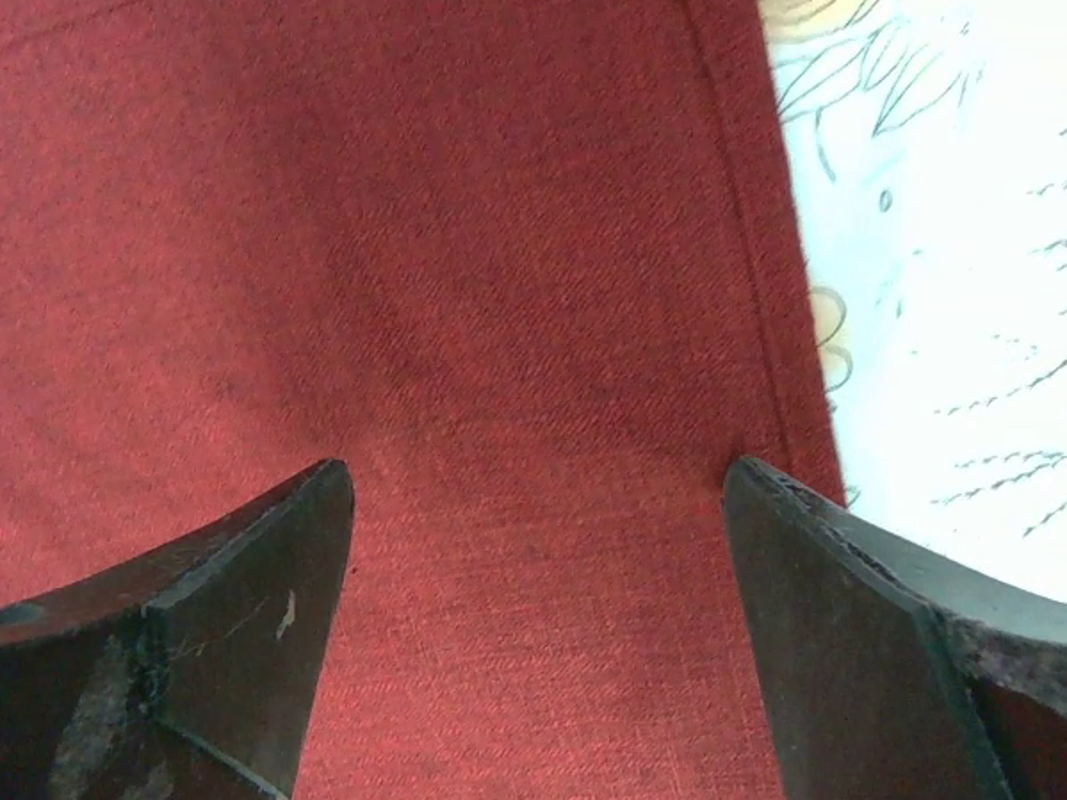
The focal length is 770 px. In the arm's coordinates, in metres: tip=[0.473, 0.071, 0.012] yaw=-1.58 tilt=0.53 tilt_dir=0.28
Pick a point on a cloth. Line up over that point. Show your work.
Cloth: at (316, 212)
Going straight down, the gripper lands at: (544, 458)
Offset right in the image ≈ -0.043 m
Offset up in the image ≈ 0.049 m
Image right, in the arm's axes = (cos(yaw), sin(yaw)) = (cos(-1.58), sin(-1.58)) = (-0.009, -1.000)
Image up, in the arm's axes = (-sin(yaw), cos(yaw)) = (1.000, -0.009)
Move = offset right · image right + offset up · image up = -0.043 · (-0.009, -1.000) + 0.049 · (1.000, -0.009) = (0.049, 0.043) m
New position = tip + move = (0.473, 0.071) + (0.049, 0.043) = (0.522, 0.114) m
Distance to move = √(0.049² + 0.043²) = 0.065 m
Lined up before moving (within 0.02 m)? 0.065 ≥ 0.02, so no
